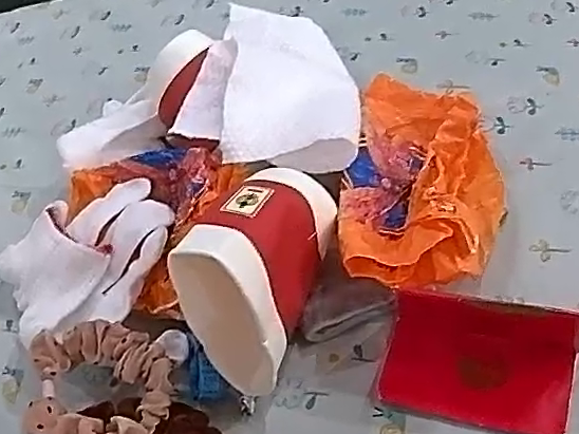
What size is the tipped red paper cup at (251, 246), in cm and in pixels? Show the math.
True size ≈ 9.1 cm
Endpoints: (207, 355), (284, 167)
Size in the image = sqrt((284 - 207)^2 + (355 - 167)^2) = 203 px
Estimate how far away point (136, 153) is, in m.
0.370
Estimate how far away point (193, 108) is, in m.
0.346
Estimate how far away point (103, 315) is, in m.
0.322
